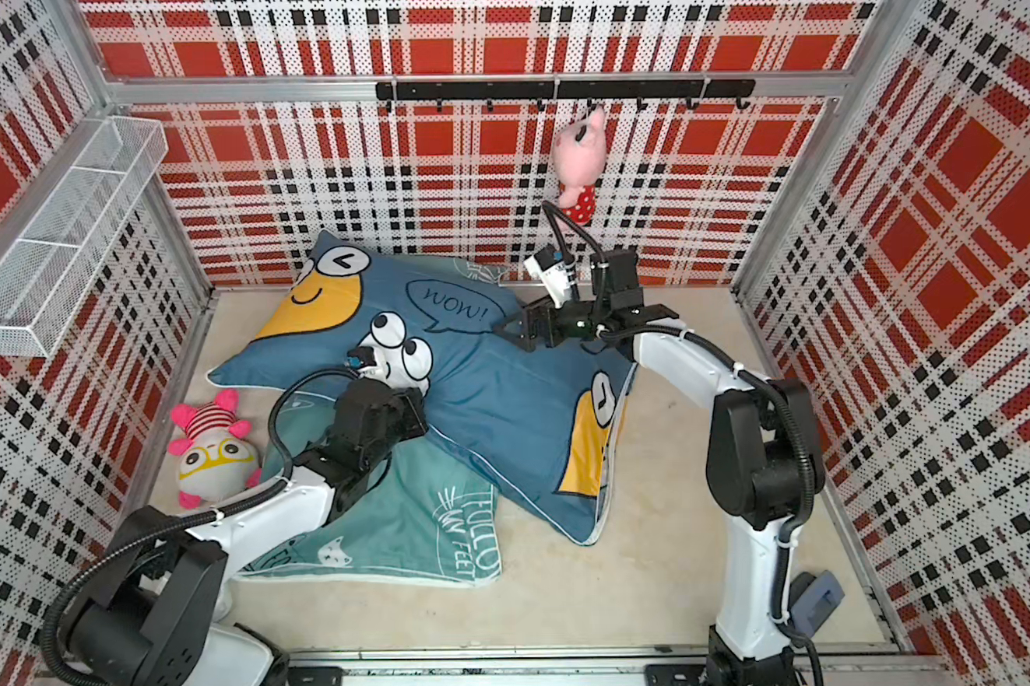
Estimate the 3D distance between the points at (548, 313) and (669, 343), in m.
0.20
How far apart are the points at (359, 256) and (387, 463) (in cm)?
39.1
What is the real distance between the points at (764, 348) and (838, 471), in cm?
29.3
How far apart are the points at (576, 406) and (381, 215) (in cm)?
55.7
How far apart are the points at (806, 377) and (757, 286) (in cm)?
24.3
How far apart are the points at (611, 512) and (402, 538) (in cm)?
33.3
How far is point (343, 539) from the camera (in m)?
0.87
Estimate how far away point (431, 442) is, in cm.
89.4
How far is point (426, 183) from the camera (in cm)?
109.2
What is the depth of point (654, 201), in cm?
112.8
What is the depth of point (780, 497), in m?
0.56
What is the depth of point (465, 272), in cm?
115.1
